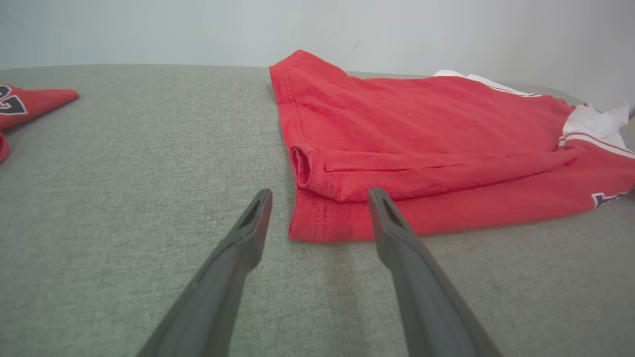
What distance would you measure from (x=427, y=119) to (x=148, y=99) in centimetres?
26.5

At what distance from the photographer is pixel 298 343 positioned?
103mm

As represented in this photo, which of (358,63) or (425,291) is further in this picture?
(358,63)

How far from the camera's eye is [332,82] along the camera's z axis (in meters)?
0.251

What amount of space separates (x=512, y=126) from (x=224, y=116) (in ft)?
0.978

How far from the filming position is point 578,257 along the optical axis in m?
0.156

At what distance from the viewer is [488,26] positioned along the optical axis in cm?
52.4

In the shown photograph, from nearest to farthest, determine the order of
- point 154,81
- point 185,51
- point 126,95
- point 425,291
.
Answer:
point 425,291 < point 126,95 < point 154,81 < point 185,51

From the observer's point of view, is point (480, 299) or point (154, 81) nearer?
point (480, 299)

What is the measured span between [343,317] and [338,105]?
17.7 cm

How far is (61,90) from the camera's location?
19.4 cm

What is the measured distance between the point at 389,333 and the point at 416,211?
0.075 meters

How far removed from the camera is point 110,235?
4.72 inches

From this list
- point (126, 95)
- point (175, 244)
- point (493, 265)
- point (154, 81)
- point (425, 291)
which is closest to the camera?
point (425, 291)

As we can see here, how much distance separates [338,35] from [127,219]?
492mm

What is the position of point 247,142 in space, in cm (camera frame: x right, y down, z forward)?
(-5.3, -3.5, 18.1)

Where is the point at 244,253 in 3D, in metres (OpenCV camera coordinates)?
(-0.024, 0.021, 0.079)

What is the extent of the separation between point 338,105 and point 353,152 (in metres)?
0.082

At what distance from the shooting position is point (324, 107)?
0.216 m

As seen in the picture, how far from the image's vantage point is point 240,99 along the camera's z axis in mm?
230

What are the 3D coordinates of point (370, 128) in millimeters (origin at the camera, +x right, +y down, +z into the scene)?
(45, -52, 205)

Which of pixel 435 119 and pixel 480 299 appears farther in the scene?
pixel 435 119

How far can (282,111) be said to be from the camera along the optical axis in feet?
0.698
